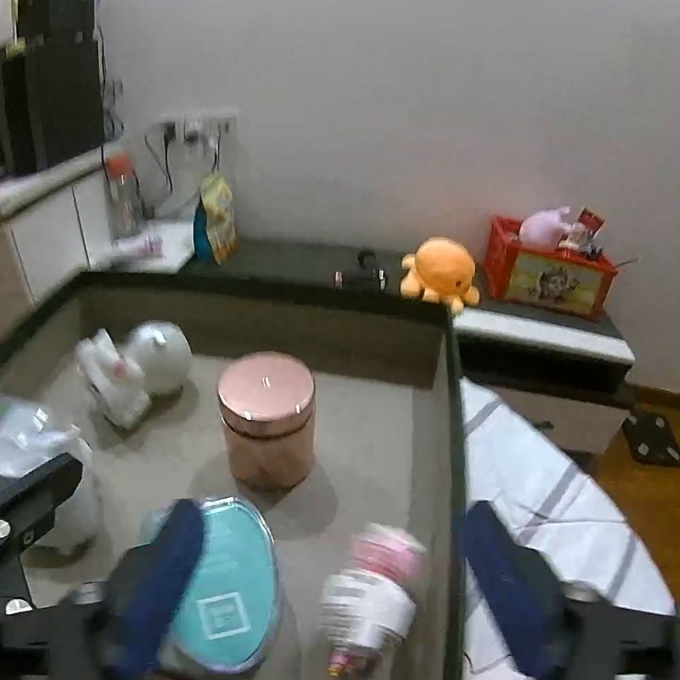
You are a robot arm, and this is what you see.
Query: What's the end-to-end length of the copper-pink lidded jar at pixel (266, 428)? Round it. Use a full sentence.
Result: The span of the copper-pink lidded jar at pixel (266, 428) along its longest direction is 7 centimeters.
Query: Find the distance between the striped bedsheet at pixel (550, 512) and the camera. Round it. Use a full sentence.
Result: The striped bedsheet at pixel (550, 512) is at a depth of 21 centimeters.
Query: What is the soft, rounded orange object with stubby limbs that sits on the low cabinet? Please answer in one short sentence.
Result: It is a plush toy resembling an octopus.
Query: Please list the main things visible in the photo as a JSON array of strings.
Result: ["orange plush toy", "red box of items", "pink metallic jar", "teal oval case", "pink and white bottle-like item", "white round object", "white figurine-like object", "clear plastic bag", "large open bin", "white cloth with grey stripes", "low cabinet", "wall sockets with plugs"]
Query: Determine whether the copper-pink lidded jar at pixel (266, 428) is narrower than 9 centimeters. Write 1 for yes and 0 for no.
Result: 1
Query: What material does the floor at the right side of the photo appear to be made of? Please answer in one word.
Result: Wood
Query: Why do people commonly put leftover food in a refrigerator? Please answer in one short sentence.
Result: The cold slows the growth of bacteria, so the food stays safe to eat for longer.
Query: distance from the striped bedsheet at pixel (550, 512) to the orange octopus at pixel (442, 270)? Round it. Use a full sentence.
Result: The distance of the striped bedsheet at pixel (550, 512) from the orange octopus at pixel (442, 270) is about 79 centimeters.
